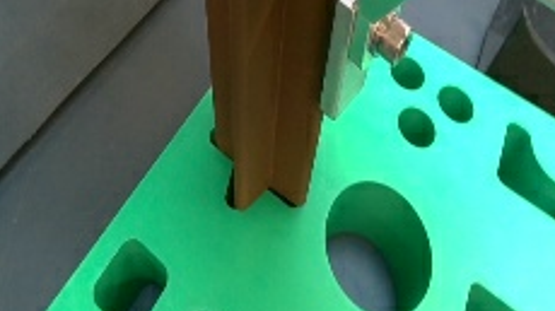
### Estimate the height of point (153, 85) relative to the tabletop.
0 millimeters.

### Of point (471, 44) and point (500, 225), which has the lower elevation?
Point (471, 44).

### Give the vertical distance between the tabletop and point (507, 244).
47 millimeters.

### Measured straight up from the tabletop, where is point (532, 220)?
47 millimeters.

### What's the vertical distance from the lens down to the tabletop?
219 millimeters.

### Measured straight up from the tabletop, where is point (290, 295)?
48 millimeters.

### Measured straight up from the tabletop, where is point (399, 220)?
34 millimeters.

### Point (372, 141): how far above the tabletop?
48 millimeters.

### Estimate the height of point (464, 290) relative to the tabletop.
48 millimeters.

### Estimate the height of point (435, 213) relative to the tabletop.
48 millimeters.

